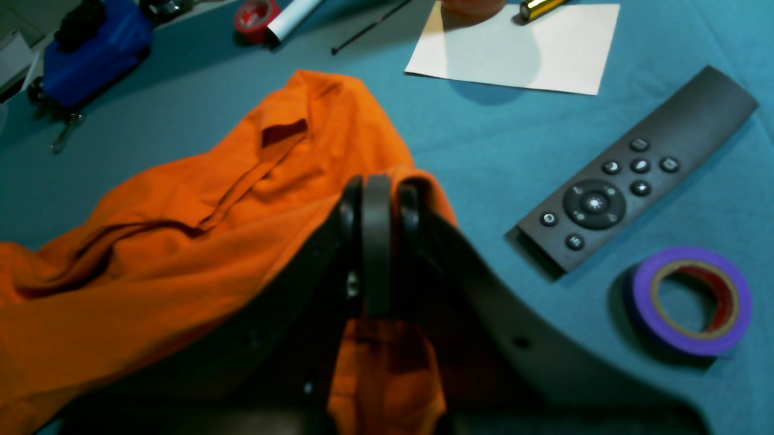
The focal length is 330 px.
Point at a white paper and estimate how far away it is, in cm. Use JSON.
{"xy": [519, 48], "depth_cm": 24.7}
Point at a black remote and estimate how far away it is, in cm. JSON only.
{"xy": [635, 175], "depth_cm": 18.5}
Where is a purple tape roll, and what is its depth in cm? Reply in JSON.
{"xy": [692, 299], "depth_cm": 16.9}
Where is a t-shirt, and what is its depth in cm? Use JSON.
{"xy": [182, 229], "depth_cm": 25.0}
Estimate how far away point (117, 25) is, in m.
0.34
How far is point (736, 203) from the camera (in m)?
0.18
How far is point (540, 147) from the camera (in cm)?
21.8
